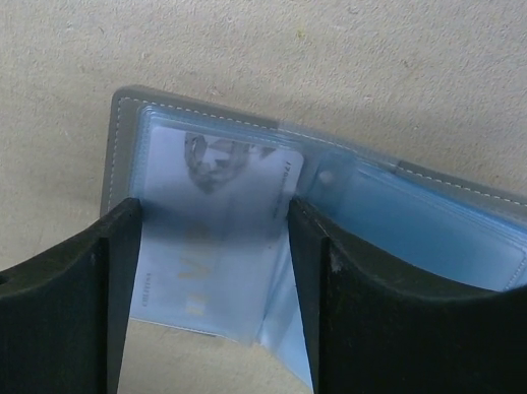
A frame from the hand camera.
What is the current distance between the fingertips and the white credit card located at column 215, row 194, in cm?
0.8 centimeters
